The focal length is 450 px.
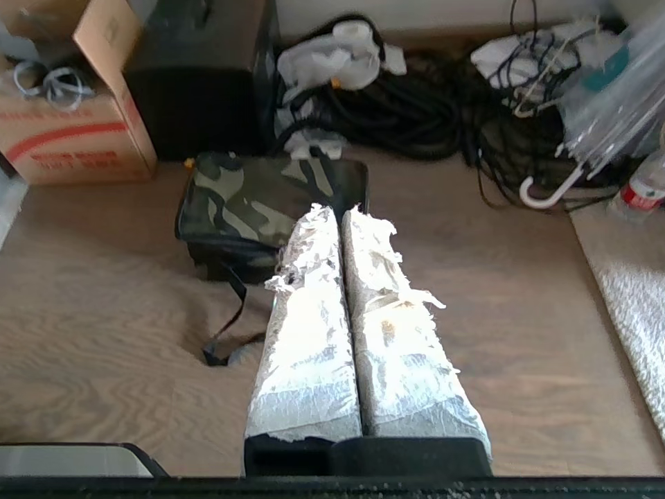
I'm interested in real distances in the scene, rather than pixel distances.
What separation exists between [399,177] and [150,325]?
24.05 inches

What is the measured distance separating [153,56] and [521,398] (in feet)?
2.999

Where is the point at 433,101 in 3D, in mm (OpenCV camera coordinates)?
(238, -351, 1075)

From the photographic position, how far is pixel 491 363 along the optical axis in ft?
2.542

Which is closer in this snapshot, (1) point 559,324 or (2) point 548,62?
(1) point 559,324

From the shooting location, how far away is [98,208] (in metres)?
0.973

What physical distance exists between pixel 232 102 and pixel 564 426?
2.709 feet

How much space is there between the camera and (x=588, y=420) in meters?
0.724

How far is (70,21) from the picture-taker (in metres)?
0.936

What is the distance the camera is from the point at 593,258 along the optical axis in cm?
88.3

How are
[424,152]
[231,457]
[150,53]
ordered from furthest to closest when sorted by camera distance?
[424,152] > [150,53] > [231,457]

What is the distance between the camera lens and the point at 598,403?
73.9 cm

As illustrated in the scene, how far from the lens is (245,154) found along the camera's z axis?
1.011 metres

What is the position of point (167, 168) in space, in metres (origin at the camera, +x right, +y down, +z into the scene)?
(-0.396, -0.193, 1.036)

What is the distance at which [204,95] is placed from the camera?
87.6 cm

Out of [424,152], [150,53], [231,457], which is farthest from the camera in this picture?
[424,152]

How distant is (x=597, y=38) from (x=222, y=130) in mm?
949

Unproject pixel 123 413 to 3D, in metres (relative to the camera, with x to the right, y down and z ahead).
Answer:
(-0.355, 0.278, 0.728)

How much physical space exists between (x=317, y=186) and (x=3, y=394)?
67.0 cm

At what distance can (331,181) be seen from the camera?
0.780 meters

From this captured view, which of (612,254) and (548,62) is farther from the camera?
(548,62)

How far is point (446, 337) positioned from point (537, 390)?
0.162 metres
